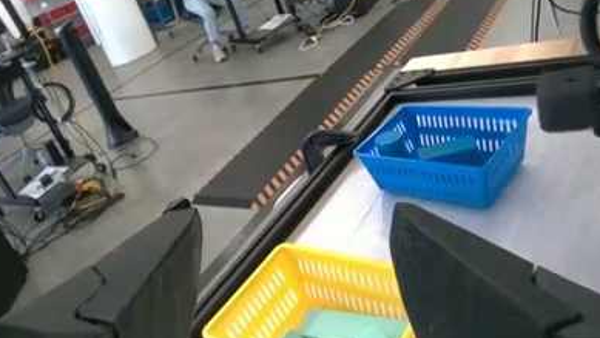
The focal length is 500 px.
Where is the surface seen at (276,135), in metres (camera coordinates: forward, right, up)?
(2.941, -0.145, 0.203)

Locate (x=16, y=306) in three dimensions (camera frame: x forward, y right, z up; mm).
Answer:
(2329, -1374, -665)

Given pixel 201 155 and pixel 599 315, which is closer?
pixel 599 315

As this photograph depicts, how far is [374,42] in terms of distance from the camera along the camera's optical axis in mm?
3714

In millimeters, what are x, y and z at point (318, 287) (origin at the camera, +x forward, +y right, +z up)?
(448, 14, -103)

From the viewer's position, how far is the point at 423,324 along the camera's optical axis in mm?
93

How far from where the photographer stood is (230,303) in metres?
0.41

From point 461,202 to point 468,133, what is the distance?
0.10 meters

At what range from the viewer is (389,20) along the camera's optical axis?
397.5cm

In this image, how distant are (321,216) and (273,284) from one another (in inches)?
5.92

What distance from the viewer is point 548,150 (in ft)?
1.80

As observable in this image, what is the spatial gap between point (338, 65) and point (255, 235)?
10.280ft

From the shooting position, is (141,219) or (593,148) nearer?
(593,148)

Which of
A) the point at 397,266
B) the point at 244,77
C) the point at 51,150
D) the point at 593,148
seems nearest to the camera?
the point at 397,266

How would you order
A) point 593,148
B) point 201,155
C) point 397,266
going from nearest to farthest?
1. point 397,266
2. point 593,148
3. point 201,155

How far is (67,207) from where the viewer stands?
3106 millimetres

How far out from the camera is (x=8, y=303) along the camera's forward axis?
7.526 ft

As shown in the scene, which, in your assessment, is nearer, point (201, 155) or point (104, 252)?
point (104, 252)

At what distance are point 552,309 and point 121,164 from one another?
3.65 m

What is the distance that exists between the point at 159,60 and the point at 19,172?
2100 mm

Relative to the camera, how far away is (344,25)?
172.31 inches

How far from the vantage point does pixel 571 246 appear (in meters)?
0.43

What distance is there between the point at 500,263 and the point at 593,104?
0.35 metres
